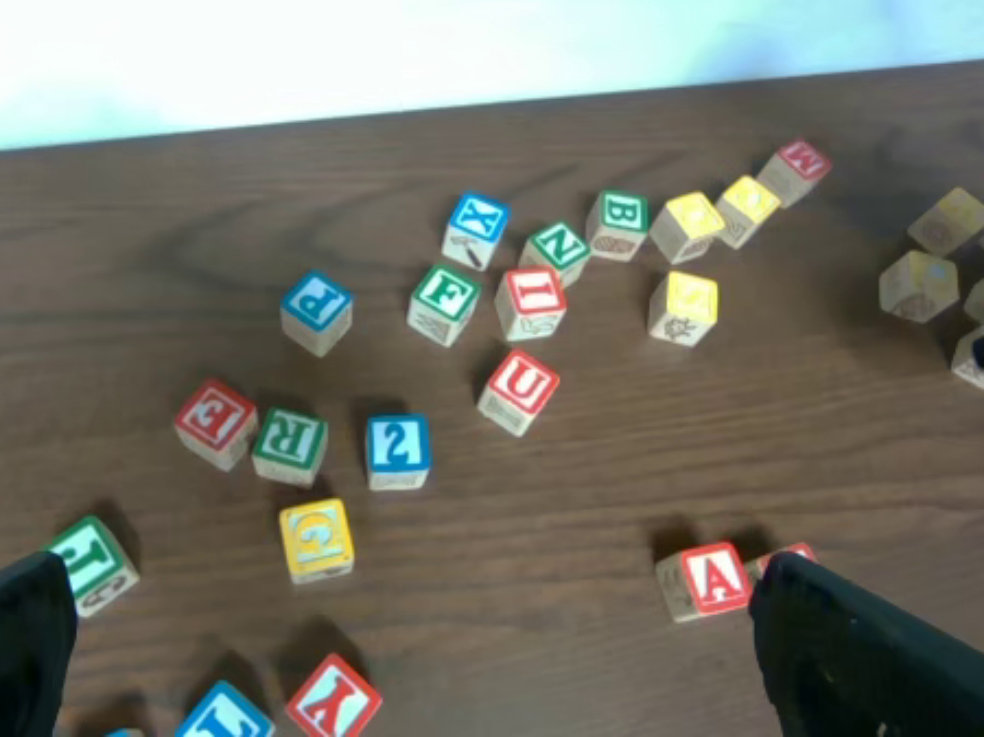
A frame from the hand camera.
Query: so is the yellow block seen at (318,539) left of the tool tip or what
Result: yep
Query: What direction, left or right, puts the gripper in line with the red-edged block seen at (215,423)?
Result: left
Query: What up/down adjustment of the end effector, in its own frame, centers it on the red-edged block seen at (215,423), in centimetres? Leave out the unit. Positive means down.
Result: 11.7
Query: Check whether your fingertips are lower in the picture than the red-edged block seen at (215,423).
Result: yep
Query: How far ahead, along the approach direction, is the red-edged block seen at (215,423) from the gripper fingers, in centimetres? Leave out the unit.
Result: 22.6
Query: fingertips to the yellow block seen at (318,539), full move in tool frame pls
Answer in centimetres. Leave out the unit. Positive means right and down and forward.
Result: (-4.1, 15.4, 18.5)
